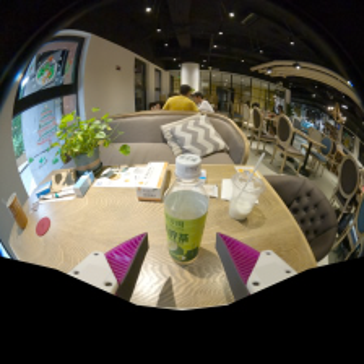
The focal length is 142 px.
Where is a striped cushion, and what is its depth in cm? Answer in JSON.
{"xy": [195, 137], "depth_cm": 118.8}
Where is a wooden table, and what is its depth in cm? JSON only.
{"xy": [98, 228], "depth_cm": 31.7}
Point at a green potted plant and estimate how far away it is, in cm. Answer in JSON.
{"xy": [80, 140], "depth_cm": 40.7}
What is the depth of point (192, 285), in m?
0.22
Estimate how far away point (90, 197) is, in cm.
41.8
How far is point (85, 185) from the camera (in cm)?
43.5
